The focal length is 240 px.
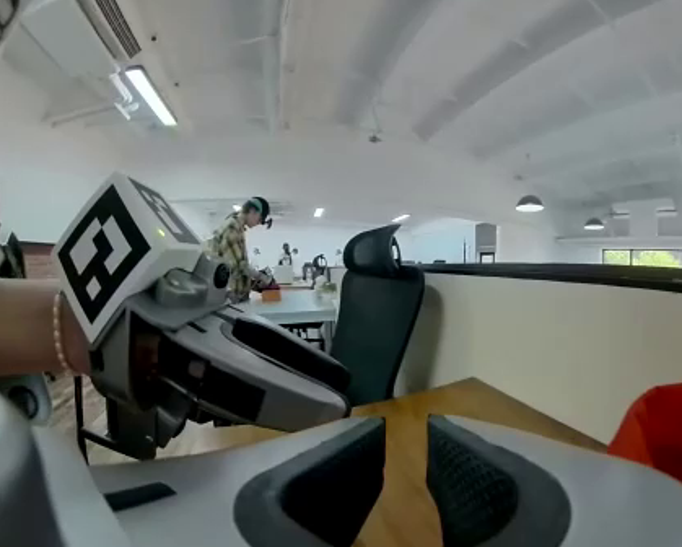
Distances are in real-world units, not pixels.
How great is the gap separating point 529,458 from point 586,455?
20 mm

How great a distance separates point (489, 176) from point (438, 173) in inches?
44.77

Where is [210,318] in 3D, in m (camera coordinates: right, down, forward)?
(-0.083, 0.027, 0.153)

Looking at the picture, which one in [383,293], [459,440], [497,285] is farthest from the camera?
[383,293]

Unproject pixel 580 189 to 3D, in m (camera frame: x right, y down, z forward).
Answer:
(4.951, -1.994, 3.594)

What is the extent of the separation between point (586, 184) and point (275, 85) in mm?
5945

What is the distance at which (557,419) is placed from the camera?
0.916ft

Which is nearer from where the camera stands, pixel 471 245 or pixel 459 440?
pixel 459 440

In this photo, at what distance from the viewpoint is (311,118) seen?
3.85m

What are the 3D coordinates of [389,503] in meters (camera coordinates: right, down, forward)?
(0.040, 0.269, 0.217)

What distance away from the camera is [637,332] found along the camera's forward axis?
6.83 inches

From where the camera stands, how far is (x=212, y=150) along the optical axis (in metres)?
4.10

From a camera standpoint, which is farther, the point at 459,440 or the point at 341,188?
the point at 341,188

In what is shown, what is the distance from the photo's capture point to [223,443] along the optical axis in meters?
0.35

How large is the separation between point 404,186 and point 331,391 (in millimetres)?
4664

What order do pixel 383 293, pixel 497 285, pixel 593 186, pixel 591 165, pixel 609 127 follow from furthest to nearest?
pixel 593 186, pixel 591 165, pixel 609 127, pixel 383 293, pixel 497 285

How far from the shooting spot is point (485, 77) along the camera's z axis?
240.7 cm

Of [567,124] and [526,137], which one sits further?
[526,137]

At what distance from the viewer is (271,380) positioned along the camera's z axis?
11.6cm

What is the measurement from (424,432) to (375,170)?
14.734 feet

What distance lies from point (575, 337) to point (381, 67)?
11.936 ft

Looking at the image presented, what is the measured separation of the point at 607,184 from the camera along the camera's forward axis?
3061 millimetres

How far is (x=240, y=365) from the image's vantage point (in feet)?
0.38
